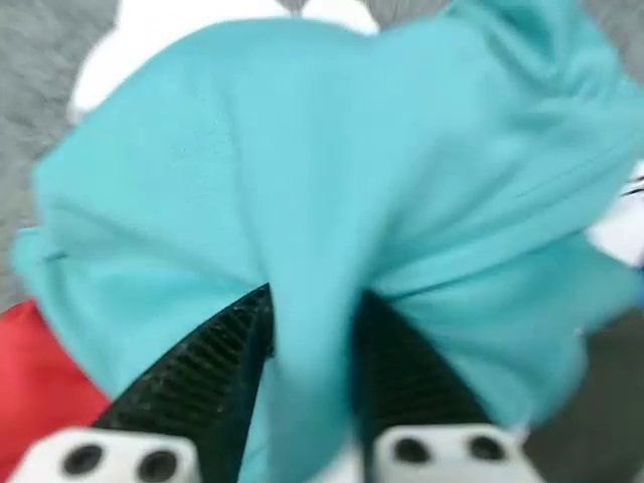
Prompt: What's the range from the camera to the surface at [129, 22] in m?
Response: 0.220

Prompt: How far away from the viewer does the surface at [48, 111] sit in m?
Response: 0.220

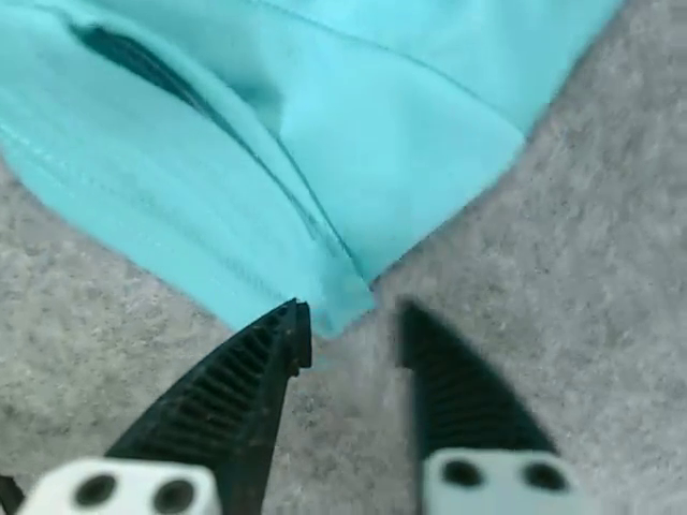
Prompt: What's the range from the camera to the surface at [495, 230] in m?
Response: 0.153

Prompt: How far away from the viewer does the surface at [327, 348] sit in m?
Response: 0.162

